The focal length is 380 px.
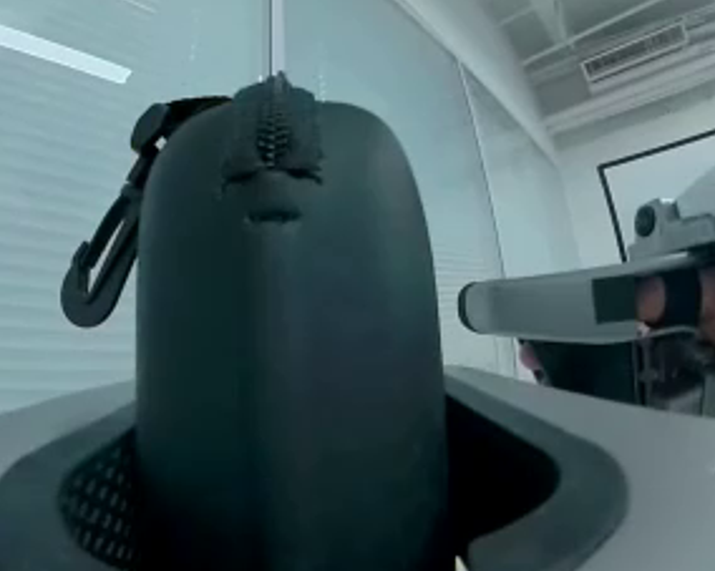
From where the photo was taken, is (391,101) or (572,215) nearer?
(391,101)

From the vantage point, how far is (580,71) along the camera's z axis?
9.714 feet

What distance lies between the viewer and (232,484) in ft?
0.236

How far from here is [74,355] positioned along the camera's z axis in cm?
36.3

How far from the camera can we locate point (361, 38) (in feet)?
2.978

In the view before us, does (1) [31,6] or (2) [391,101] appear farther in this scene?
(2) [391,101]

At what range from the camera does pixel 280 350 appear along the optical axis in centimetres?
6.8

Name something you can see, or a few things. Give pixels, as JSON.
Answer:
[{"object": "carabiner clip", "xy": [104, 247]}, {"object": "glasses case", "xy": [278, 305]}, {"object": "zipper", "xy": [270, 144]}]

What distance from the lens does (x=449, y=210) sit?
1.176m

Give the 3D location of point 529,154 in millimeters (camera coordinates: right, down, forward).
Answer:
(1175, -828, 2350)

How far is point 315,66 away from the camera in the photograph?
740 mm

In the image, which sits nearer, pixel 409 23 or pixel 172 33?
pixel 172 33

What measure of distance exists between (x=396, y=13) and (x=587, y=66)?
7.854 ft

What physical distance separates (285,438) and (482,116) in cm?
187.4

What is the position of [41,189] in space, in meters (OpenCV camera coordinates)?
(-0.357, -0.091, 0.336)

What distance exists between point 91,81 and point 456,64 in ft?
5.219

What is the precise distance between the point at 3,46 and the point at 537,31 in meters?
3.571

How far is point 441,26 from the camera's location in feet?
4.739
